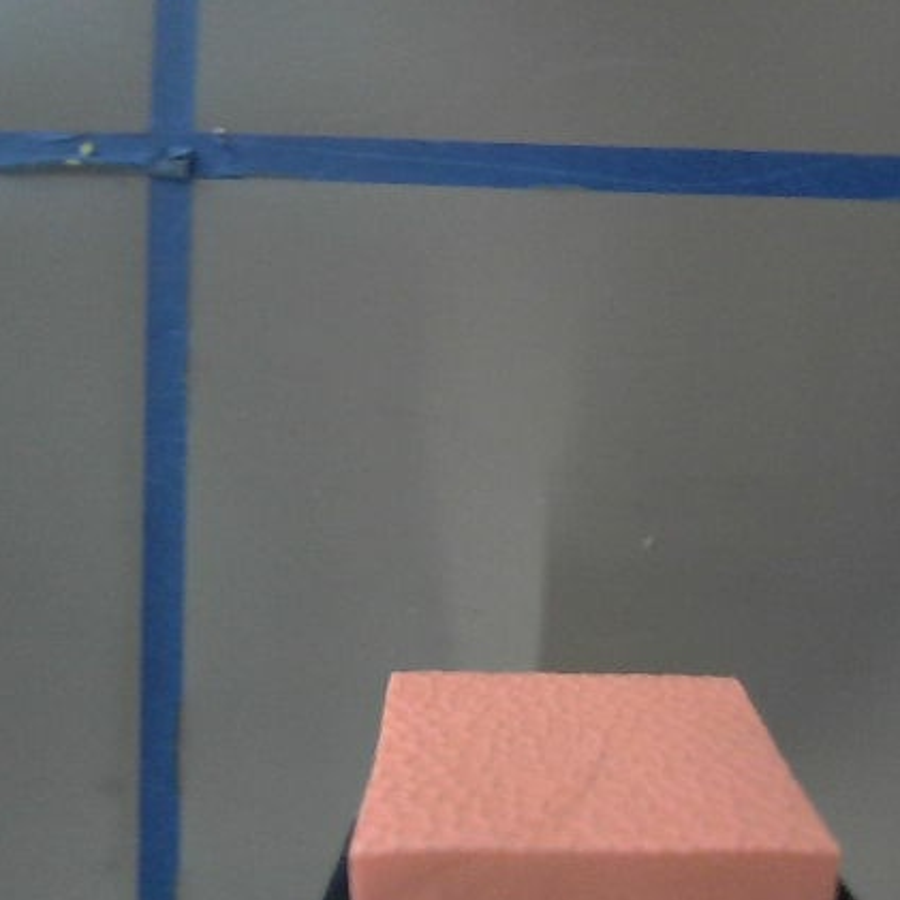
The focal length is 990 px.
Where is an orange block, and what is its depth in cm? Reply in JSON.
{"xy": [586, 847], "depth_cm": 11.9}
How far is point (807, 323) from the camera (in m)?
0.220
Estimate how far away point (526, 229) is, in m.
0.220
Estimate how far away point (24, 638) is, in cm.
22.9
